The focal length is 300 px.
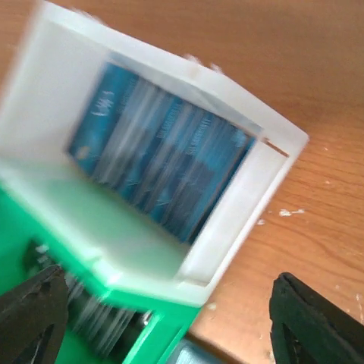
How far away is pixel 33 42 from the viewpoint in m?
0.191

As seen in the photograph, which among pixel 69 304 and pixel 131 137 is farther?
pixel 69 304

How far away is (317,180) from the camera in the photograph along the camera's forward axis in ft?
0.636

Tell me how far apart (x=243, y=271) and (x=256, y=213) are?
0.048 meters

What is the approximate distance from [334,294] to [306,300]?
0.139 meters

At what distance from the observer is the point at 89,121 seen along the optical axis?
0.247m

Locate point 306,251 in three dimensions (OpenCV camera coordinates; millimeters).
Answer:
(80, 45, 195)

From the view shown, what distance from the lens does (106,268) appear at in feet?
0.520

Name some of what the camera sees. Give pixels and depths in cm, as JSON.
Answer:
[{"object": "white bin", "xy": [20, 122], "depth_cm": 20.9}]

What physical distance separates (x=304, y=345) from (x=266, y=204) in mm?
139

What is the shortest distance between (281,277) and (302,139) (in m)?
0.122

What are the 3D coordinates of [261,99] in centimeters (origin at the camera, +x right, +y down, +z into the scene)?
(5.6, -5.8, 20.9)

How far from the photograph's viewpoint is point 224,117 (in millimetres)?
193

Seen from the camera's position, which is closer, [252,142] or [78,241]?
[78,241]

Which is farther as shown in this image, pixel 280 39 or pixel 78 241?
pixel 280 39

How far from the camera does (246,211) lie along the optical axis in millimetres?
180

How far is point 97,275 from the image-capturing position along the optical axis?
0.519 feet

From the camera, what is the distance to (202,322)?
0.725ft
